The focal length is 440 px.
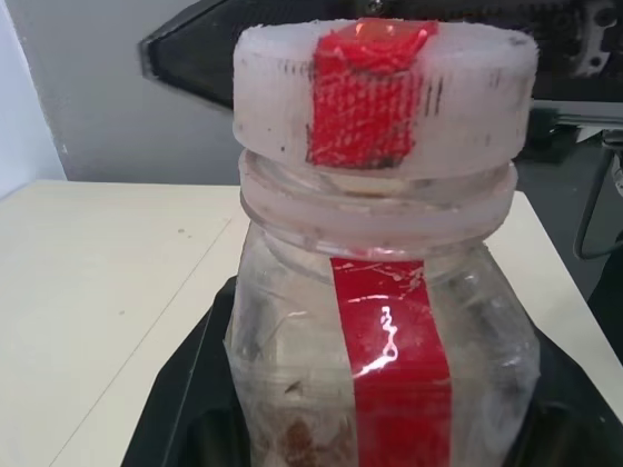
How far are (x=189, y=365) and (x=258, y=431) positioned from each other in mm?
14

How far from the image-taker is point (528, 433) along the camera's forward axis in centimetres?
6.1

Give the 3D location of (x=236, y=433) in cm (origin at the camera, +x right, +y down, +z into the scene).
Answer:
(-1.0, 2.8, 6.1)

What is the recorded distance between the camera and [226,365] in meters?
0.07

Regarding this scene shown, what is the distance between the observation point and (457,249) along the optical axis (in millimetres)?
63

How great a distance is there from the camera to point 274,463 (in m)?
0.06

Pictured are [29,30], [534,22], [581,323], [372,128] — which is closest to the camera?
[372,128]

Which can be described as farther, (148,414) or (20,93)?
(20,93)

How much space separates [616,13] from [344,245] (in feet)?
0.25

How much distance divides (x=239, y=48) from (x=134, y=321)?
0.40 metres

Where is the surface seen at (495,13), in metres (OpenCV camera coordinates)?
(0.039, -0.046, 0.090)

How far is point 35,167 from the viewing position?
0.79 meters

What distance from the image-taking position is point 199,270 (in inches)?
19.08

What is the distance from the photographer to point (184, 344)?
0.230 feet

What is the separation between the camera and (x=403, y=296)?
0.201ft

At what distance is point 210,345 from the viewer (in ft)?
0.23

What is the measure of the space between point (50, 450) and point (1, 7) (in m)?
0.74

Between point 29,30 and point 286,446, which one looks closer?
point 286,446

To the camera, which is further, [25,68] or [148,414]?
[25,68]

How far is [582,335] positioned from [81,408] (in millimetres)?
404

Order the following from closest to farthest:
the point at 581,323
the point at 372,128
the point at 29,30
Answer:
1. the point at 372,128
2. the point at 581,323
3. the point at 29,30

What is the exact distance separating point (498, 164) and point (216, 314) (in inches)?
1.96

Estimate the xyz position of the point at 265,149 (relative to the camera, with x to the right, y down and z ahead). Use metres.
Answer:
(-0.006, -0.012, 0.061)
